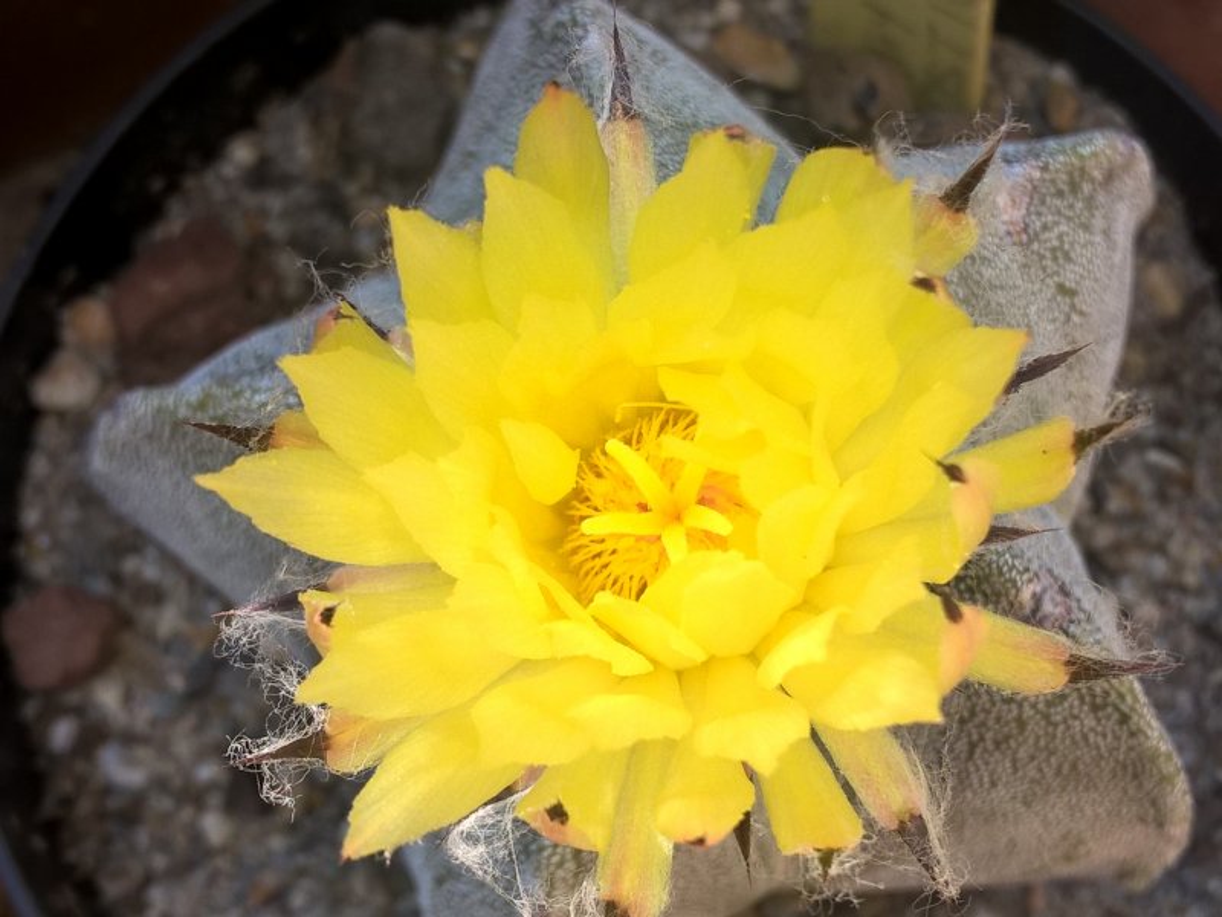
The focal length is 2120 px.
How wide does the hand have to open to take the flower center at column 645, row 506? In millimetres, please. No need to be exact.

15 millimetres

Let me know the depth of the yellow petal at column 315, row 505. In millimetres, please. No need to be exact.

139 millimetres

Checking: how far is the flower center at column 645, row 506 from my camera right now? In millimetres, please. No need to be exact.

146 millimetres

